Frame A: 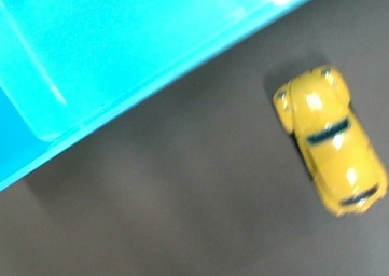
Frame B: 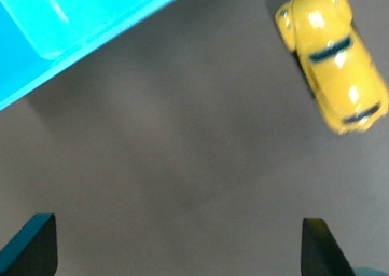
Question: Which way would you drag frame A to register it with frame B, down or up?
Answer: up

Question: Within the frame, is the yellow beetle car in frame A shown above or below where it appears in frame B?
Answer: below

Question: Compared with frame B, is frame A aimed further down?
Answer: no

